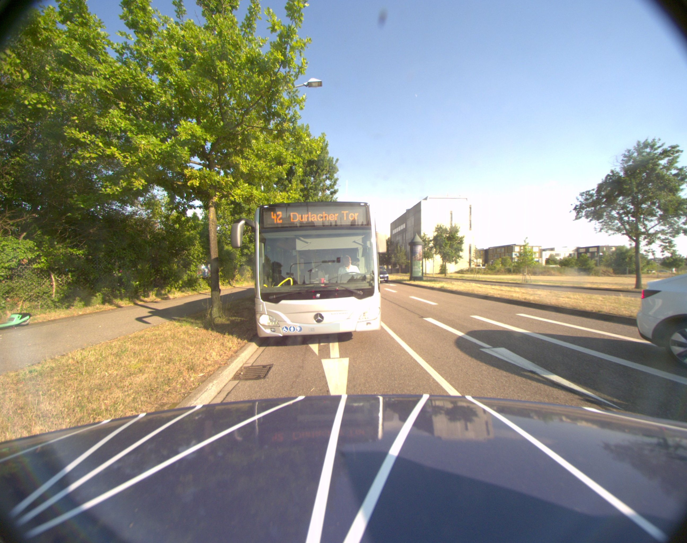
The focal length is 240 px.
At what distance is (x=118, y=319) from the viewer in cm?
752

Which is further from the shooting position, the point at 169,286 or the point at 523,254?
the point at 523,254

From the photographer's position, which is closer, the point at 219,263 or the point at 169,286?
the point at 169,286

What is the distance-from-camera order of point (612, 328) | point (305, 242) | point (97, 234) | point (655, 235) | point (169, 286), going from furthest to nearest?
point (655, 235)
point (169, 286)
point (97, 234)
point (612, 328)
point (305, 242)

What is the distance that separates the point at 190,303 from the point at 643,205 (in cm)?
2901

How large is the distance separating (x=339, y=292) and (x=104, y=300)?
9.58 m

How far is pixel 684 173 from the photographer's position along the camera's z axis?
629 inches

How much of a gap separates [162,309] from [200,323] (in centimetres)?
350

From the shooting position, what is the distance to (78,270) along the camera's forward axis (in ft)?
25.9

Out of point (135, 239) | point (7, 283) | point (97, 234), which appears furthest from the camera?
point (135, 239)

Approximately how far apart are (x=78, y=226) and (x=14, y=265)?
199 cm

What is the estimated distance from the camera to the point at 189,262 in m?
13.8

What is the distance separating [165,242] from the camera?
1169 cm

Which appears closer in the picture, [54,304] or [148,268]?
[54,304]

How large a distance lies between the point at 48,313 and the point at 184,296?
5990 mm

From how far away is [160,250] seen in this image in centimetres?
1148

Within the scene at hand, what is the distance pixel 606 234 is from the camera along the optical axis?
21240 millimetres

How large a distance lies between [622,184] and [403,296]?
18347 mm

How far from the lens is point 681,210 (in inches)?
597

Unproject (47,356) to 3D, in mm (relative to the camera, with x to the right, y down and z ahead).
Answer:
(-5445, 1505, 4411)

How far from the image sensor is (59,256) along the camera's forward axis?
7.43 m

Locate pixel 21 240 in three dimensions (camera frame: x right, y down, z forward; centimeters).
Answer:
(-887, -92, 662)

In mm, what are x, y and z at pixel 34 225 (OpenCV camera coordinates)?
(-9079, -1421, 7068)
